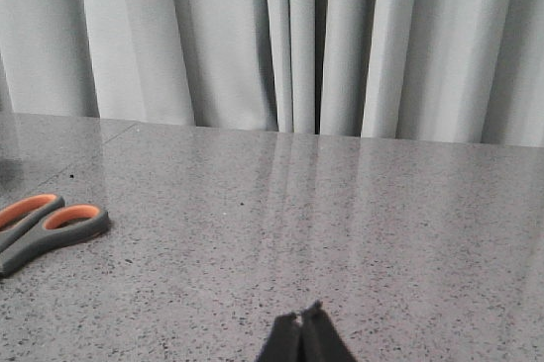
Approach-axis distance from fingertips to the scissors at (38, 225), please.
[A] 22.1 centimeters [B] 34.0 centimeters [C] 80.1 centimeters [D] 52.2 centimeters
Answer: A
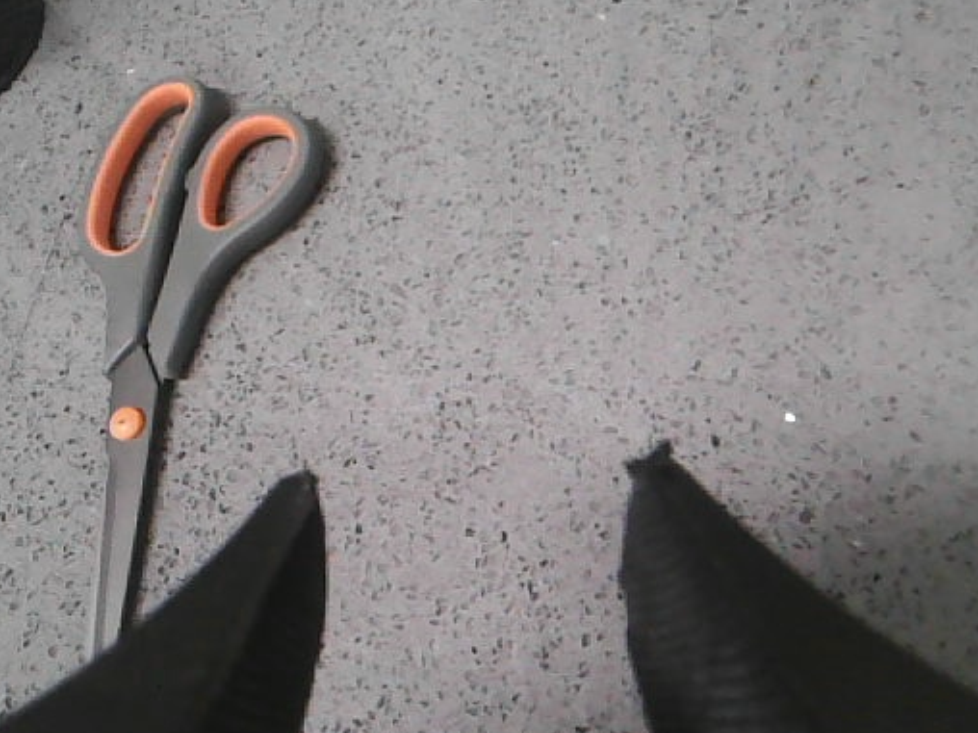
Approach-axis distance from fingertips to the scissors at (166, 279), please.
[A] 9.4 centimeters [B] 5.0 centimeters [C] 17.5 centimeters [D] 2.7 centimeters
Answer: C
